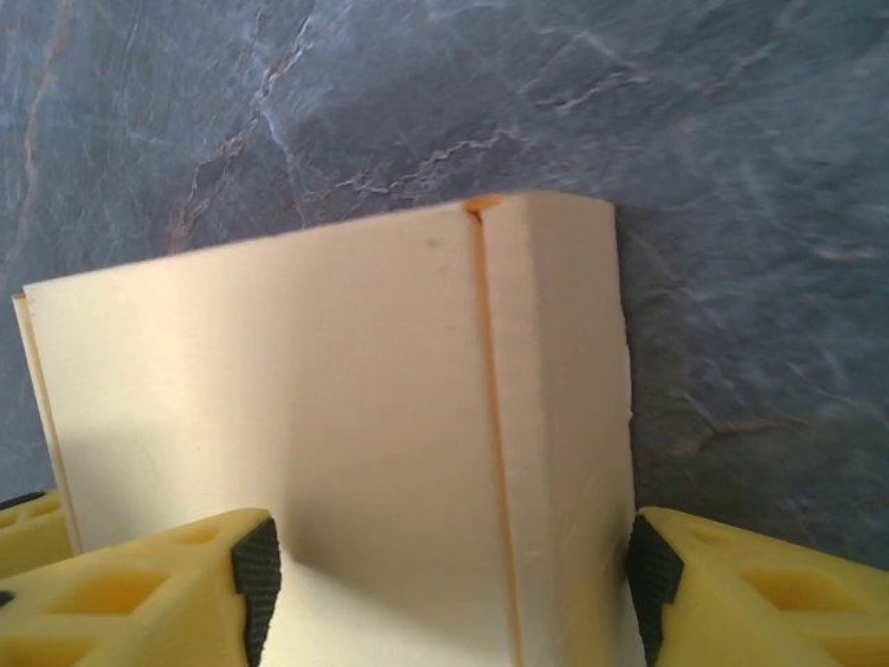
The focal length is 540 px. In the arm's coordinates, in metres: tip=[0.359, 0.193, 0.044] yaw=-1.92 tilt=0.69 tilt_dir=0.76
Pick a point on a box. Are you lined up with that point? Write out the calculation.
Box: at (320, 417)
Where the gripper would land if lowered vertically: (452, 533)
Gap right in the picture: about -0.017 m
Gap up in the picture: about 0.021 m
Picture right, in the arm's axes = (cos(yaw), sin(yaw)) = (cos(-1.92), sin(-1.92)) = (-0.342, -0.940)
Picture up, in the arm's axes = (-sin(yaw), cos(yaw)) = (0.940, -0.342)
Move = gap right * picture right + gap up * picture up = -0.017 * (-0.342, -0.940) + 0.021 * (0.940, -0.342) = (0.026, 0.009) m
Target = tip + move = (0.359, 0.193) + (0.026, 0.009) = (0.385, 0.202) m
Length of the move = sqrt(0.026^2 + 0.009^2) = 0.028 m
Lined up (within 0.02 m)? 0.028 >= 0.02, so no
